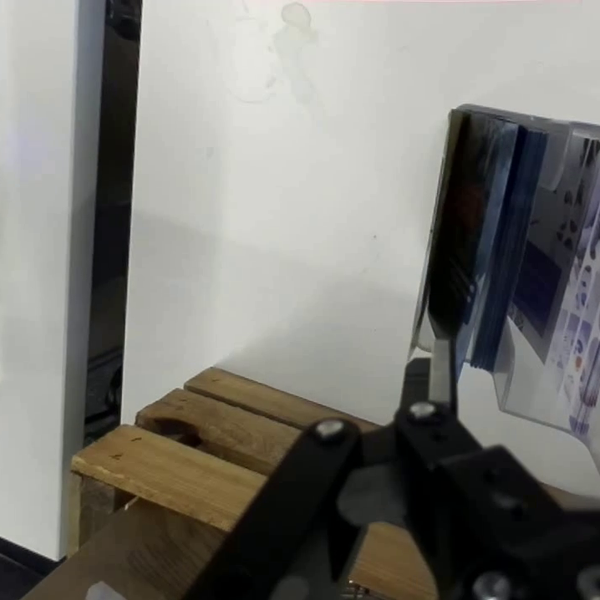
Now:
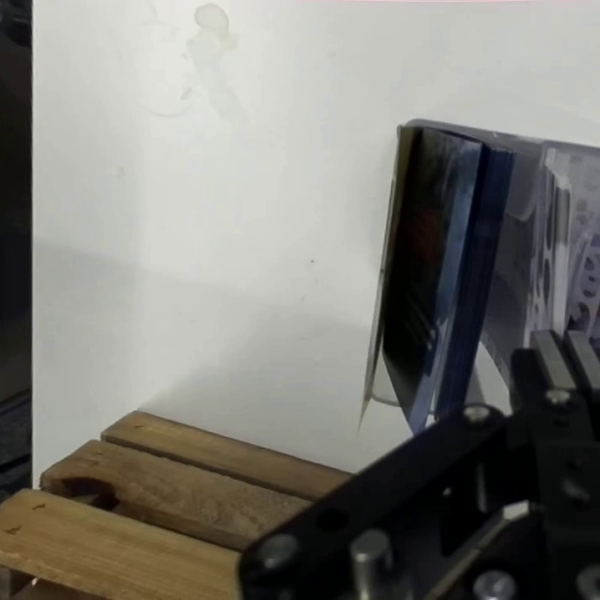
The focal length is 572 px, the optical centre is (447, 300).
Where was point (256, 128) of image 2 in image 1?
[329, 115]
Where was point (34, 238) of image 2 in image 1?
[133, 209]
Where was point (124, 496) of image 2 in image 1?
[206, 437]
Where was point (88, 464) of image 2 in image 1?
[175, 408]
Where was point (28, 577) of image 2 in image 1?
[129, 495]
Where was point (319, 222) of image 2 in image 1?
[382, 201]
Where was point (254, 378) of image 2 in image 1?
[317, 342]
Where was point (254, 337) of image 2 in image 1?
[319, 304]
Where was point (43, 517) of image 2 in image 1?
[140, 448]
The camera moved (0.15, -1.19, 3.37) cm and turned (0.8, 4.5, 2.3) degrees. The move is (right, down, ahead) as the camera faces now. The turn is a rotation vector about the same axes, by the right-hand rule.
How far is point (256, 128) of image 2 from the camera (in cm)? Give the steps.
Match in image 1: (329, 115)
Lens distortion: small
Without the rotation = (329, 115) rotated by (-0.8, -4.5, -2.3) degrees = (275, 126)
Disparity in x = 275 - 256 = 19 px
Pixels from centre = 275 - 447 = -172 px
Depth = (focal length * move right - pixels from centre * move ahead) / disparity = (572 * 0.15 - (-172) * 3.37) / 19 = (85.8 - (-579.64)) / 19 = 665.44 / 19 = 35.0 cm
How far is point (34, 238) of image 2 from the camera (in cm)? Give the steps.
Match in image 1: (133, 209)
Lens distortion: small
Without the rotation = (133, 209) rotated by (-0.8, -4.5, -2.3) degrees = (69, 227)
Disparity in x = 69 - 34 = 35 px
Pixels from centre = 69 - 447 = -378 px
Depth = (focal length * move right - pixels from centre * move ahead) / disparity = (572 * 0.15 - (-378) * 3.37) / 35 = (85.8 - (-1273.86)) / 35 = 1359.66 / 35 = 38.8 cm
